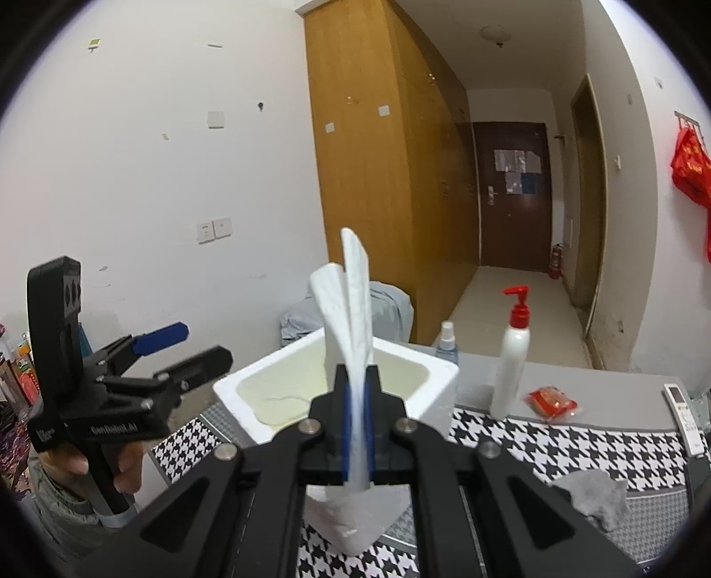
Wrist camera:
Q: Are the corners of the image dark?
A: Yes, the corners are darkened by the edge of a wide-angle lens.
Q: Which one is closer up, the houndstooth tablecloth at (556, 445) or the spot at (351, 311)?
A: The spot at (351, 311).
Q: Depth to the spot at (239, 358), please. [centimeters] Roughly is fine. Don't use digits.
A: One hundred twenty-six centimetres.
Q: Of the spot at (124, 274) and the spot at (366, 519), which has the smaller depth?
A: The spot at (366, 519).
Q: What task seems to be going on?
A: Gripping a white, cloth-like item over a box
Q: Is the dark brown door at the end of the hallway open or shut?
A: Shut
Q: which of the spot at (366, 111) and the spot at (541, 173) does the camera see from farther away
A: The spot at (541, 173).
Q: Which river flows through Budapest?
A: The Danube flows through Budapest.
